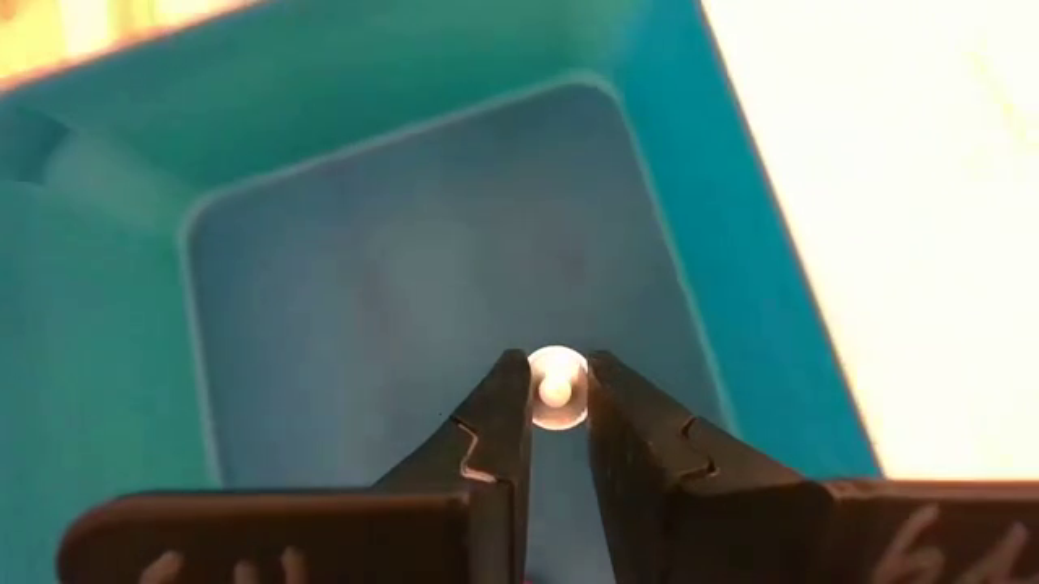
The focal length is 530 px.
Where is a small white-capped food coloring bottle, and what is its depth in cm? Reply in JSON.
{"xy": [554, 386], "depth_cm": 10.3}
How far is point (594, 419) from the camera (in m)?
0.093
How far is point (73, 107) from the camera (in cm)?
14.4
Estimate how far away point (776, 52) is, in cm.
17.4
